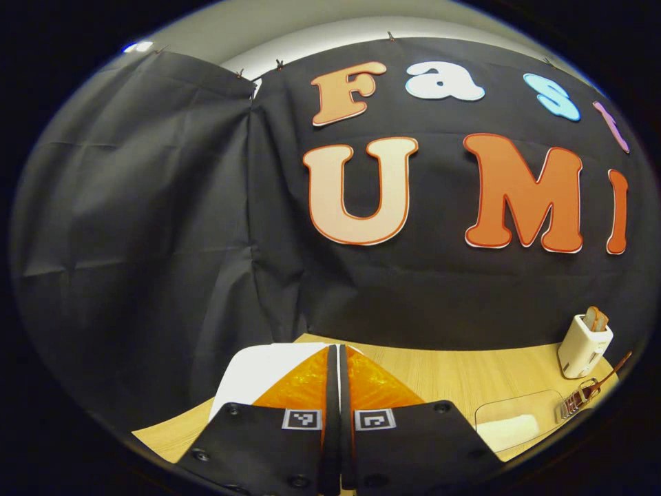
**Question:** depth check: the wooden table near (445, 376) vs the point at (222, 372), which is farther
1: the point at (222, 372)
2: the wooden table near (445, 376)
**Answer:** 1

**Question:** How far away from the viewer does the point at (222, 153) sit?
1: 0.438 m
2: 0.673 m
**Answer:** 2

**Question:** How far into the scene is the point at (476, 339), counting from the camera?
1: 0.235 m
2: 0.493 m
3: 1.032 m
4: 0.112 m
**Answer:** 2

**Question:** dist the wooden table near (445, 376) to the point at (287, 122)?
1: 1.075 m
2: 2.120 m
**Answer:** 1

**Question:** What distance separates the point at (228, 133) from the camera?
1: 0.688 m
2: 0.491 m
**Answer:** 1

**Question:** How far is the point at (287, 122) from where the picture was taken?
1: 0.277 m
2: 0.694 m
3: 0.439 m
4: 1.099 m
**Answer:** 2

